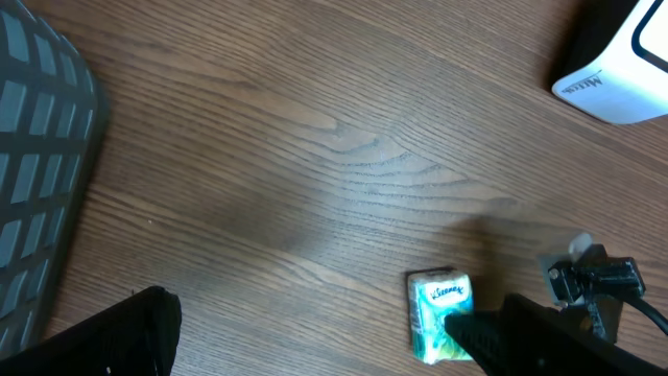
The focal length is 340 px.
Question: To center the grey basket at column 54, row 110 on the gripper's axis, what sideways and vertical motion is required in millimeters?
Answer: The offset is 154 millimeters to the left and 30 millimeters up.

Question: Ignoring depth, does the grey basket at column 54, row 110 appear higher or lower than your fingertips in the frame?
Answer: The grey basket at column 54, row 110 is higher in the frame.

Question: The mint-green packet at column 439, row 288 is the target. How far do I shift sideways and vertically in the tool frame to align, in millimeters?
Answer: In the gripper's frame, pointing the fingers straight at the mint-green packet at column 439, row 288 calls for a shift of 88 millimeters to the right and 129 millimeters down.

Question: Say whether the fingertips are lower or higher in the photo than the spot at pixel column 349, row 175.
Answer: The fingertips are lower in the photo.

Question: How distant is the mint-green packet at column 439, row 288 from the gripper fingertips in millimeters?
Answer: It measures 216 millimeters.

